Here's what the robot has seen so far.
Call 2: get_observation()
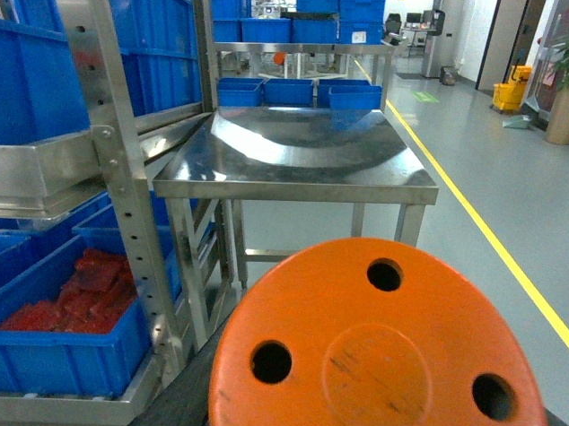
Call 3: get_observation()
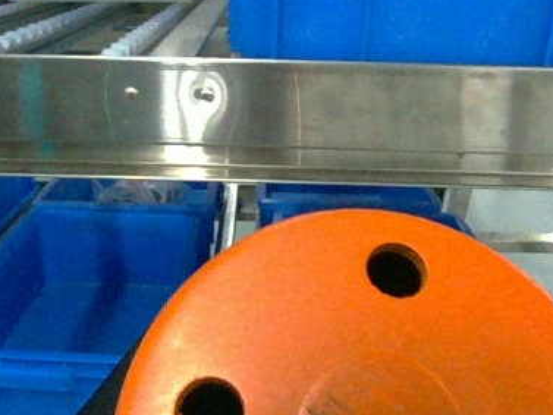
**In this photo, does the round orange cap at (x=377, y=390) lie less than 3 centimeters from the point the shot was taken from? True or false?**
false

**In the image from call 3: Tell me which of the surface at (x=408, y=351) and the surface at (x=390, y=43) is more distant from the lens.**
the surface at (x=390, y=43)

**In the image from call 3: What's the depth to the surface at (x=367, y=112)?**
44.0 centimeters

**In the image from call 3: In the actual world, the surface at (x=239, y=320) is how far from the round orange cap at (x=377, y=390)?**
2.0 centimeters

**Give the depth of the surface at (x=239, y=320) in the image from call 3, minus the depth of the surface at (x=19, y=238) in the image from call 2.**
-103.3 centimeters

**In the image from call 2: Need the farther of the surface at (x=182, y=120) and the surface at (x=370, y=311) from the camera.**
the surface at (x=182, y=120)

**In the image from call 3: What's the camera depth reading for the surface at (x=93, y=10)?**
95.6 centimeters

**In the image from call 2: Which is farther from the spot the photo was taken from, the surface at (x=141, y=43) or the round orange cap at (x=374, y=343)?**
the surface at (x=141, y=43)

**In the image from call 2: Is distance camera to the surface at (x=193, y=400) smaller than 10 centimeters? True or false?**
true

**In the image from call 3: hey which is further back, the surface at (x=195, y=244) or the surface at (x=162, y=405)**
the surface at (x=195, y=244)

